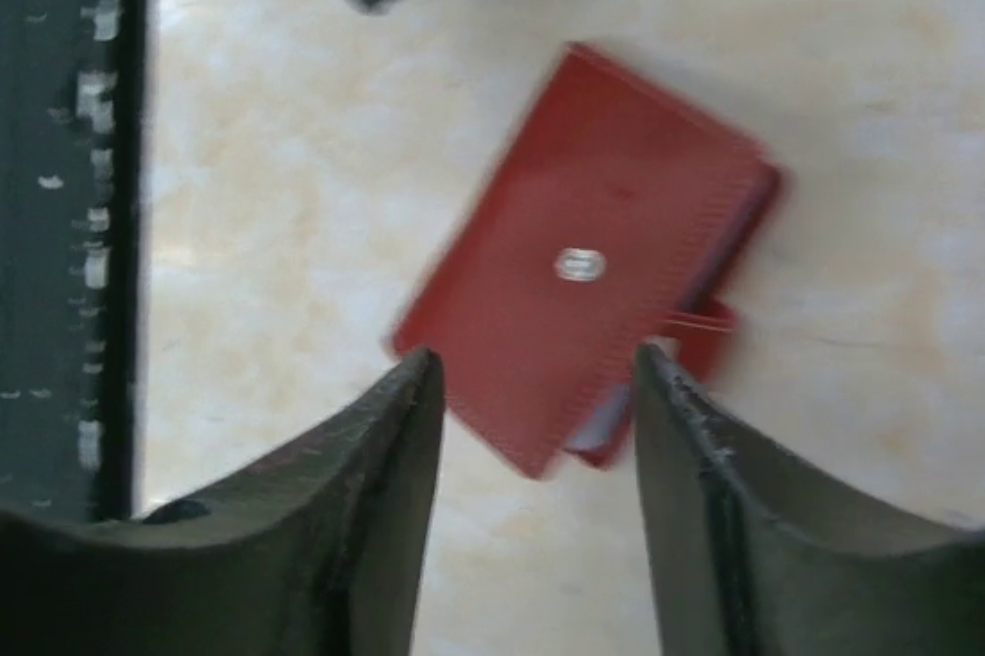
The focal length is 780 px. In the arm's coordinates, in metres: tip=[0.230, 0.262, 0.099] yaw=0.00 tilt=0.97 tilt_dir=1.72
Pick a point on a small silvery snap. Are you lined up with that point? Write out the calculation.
Small silvery snap: at (581, 263)
Where the gripper would land, going straight down: (586, 357)
Gap right in the image ≈ -0.002 m
Gap up in the image ≈ 0.025 m
Image right, in the arm's axes = (cos(yaw), sin(yaw)) = (cos(0.00), sin(0.00)) = (1.000, 0.000)
Image up, in the arm's axes = (-sin(yaw), cos(yaw)) = (0.000, 1.000)
Move = gap right × image right + gap up × image up = -0.002 × (1.000, 0.000) + 0.025 × (0.000, 1.000) = (-0.002, 0.025) m
New position = tip + move = (0.230, 0.262) + (-0.002, 0.025) = (0.228, 0.287) m
Length of the move = √((-0.002)² + 0.025²) = 0.025 m
Lined up (within 0.02 m)? 0.025 ≥ 0.02, so no
